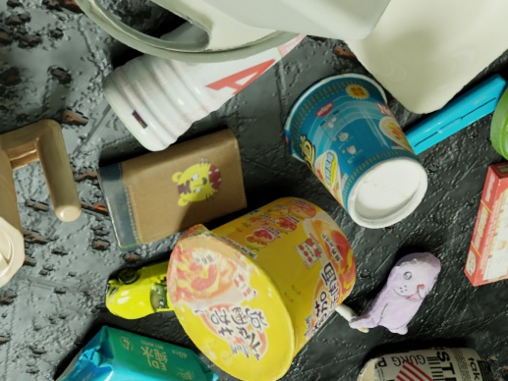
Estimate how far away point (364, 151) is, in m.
0.70
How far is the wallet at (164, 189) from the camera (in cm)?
74.4
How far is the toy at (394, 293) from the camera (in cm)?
94.2
